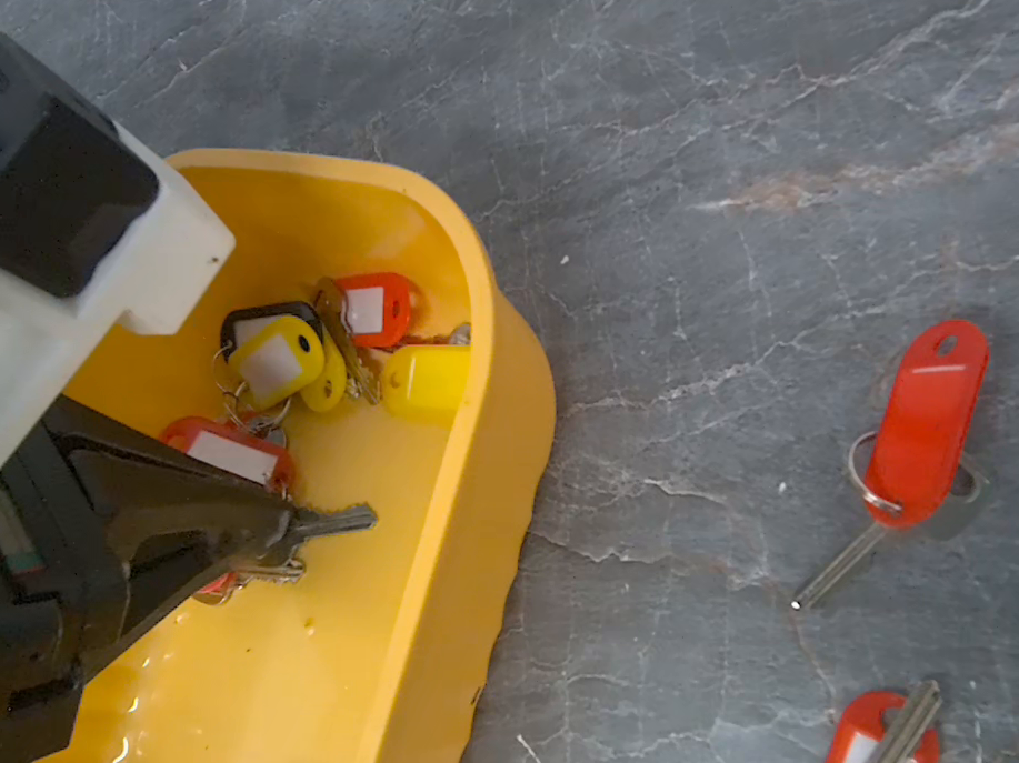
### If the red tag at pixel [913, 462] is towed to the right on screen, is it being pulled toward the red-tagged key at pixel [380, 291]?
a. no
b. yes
a

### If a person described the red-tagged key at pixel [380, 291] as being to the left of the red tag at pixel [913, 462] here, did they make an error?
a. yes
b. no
b

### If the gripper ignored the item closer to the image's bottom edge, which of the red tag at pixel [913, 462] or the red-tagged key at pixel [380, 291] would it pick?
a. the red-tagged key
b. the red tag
a

